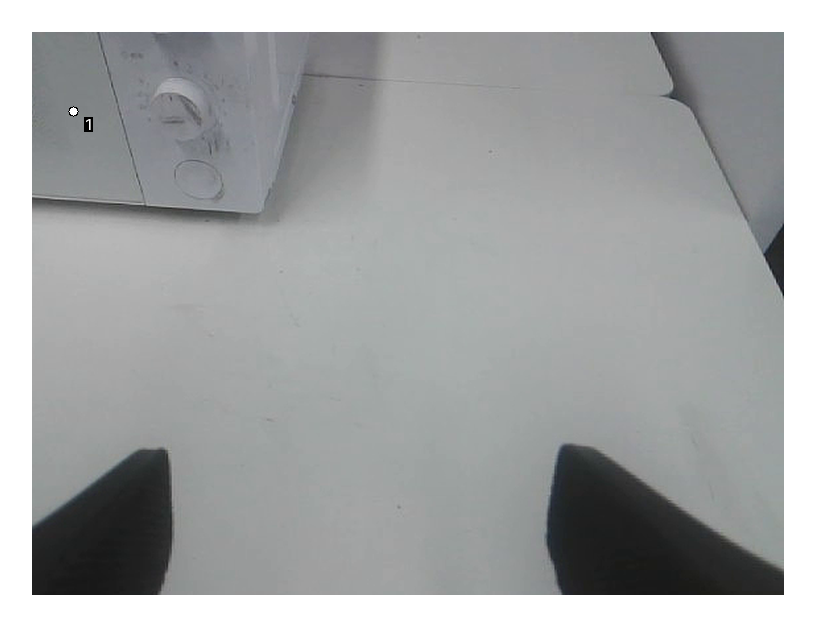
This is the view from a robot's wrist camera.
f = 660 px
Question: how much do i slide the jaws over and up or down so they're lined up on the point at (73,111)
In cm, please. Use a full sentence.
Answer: Lining up the fingers on the point at (73,111) means moving them 19 cm left and 4 cm up.

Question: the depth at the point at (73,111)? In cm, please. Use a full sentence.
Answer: The point at (73,111) has a depth from the camera of 46 cm.

